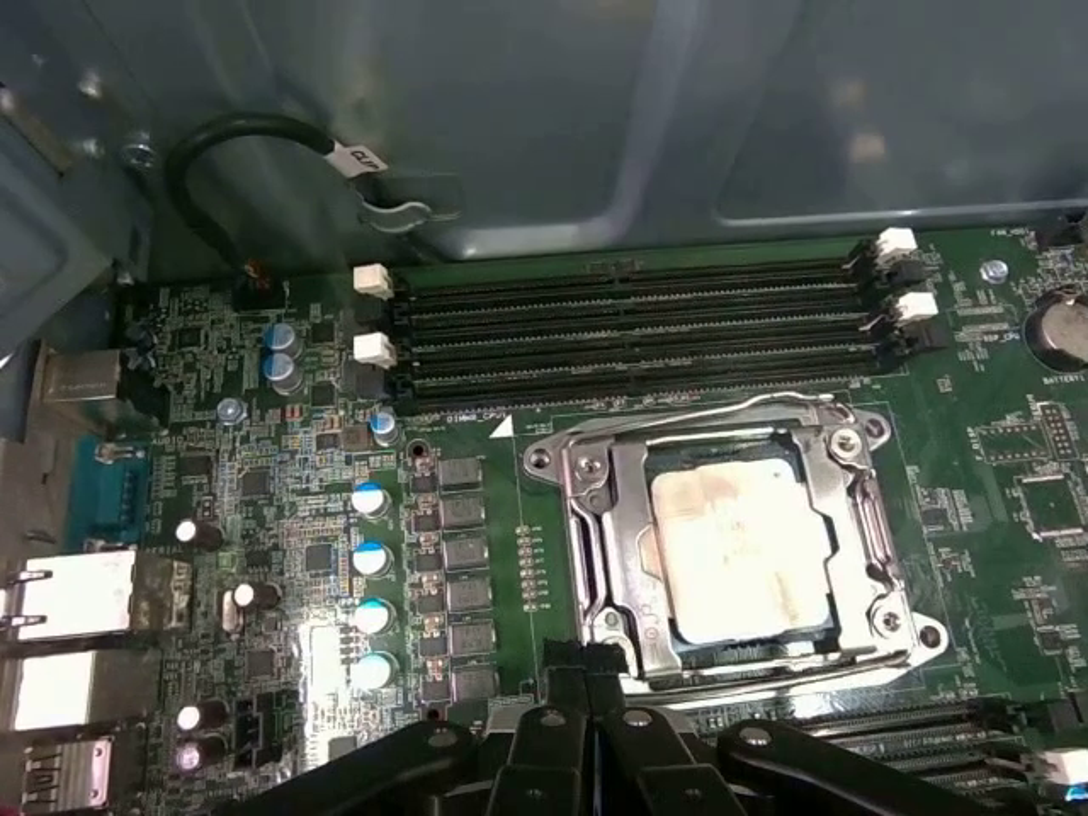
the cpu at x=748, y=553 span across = 4.5 cm
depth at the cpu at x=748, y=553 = 17.0 cm
